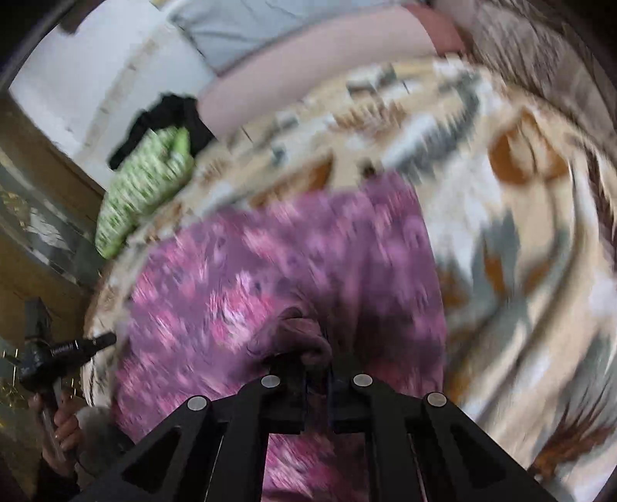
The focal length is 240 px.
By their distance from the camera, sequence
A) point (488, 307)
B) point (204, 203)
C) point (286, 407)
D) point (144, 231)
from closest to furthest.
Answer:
point (286, 407)
point (488, 307)
point (204, 203)
point (144, 231)

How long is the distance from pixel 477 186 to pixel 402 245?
10.8 cm

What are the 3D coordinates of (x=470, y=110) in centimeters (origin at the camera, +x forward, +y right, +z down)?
(20.5, 21.3, -21.6)

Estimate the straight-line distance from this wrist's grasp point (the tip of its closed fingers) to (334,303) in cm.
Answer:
2.6

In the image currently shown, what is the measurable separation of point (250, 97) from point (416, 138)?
18.15 inches

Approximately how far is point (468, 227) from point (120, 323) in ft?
1.790

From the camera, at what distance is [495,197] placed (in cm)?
15.3

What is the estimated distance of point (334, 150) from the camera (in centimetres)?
30.4

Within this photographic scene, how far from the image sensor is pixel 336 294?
145mm

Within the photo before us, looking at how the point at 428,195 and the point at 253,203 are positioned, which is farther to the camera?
the point at 253,203

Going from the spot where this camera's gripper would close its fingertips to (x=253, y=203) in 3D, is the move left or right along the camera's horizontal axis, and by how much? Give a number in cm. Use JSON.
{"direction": "left", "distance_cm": 8.3}

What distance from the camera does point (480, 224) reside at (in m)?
0.153

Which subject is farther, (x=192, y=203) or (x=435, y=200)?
(x=192, y=203)

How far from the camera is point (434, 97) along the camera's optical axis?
0.849ft

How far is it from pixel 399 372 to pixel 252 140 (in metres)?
0.583

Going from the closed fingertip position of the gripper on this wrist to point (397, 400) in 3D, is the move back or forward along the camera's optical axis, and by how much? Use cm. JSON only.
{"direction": "back", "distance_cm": 6.4}

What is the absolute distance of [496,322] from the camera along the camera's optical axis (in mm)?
109

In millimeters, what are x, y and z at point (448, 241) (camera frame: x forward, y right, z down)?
(165, 110, -25)

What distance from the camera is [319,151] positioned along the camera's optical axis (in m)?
0.320

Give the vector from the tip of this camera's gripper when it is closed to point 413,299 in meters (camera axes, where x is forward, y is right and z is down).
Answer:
(0.012, 0.065, -0.020)

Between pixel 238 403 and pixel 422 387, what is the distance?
0.107 m

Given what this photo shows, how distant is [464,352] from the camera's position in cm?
11.7

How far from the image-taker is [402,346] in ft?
0.443

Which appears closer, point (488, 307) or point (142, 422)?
point (488, 307)

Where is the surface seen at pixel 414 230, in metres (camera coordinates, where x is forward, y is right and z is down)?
(0.157, 0.075, -0.031)

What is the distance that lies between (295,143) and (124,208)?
57.4 cm

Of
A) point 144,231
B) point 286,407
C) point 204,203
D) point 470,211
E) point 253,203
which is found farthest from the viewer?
point 144,231
